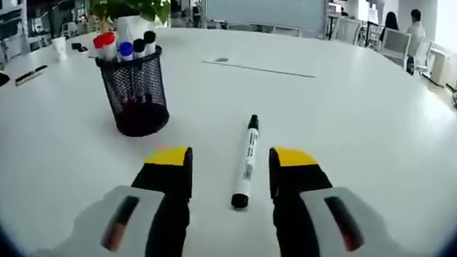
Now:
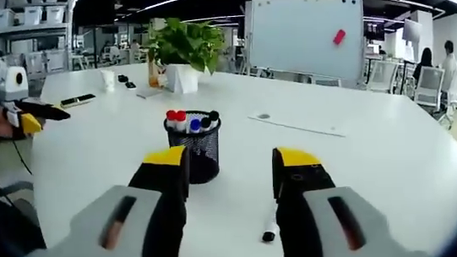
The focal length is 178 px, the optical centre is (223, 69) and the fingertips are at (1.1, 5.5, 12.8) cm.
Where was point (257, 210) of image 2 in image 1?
[219, 160]
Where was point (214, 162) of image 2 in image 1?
[163, 108]
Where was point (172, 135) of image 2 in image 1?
[105, 70]
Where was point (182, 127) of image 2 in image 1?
[112, 54]
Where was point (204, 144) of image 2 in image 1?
[145, 81]
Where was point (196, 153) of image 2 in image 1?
[140, 99]
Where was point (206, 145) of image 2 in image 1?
[148, 84]
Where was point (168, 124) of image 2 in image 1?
[98, 57]
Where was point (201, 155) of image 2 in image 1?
[147, 102]
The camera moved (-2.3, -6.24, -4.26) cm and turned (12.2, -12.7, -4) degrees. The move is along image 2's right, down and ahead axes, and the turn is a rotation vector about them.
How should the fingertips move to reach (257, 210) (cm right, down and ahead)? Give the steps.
Match in image 1: (219, 160)
Lens distortion: too large to triangulate
Depth ~ 18.5 cm
Right of the camera ~ 4.6 cm
Down from the camera ~ 19.4 cm
From the fingertips = (right, down, depth) - fingertips = (4.6, 19.4, 18.5) - (1.1, 5.5, 12.8) = (3.5, 13.9, 5.7) cm
Between the fingers? no
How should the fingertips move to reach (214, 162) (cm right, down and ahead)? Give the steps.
Match in image 1: (163, 108)
Lens distortion: too large to triangulate
Depth ~ 25.8 cm
Right of the camera ~ -1.4 cm
Down from the camera ~ 15.0 cm
From the fingertips = (right, down, depth) - fingertips = (-1.4, 15.0, 25.8) - (1.1, 5.5, 12.8) = (-2.5, 9.5, 13.0) cm
Between the fingers? no
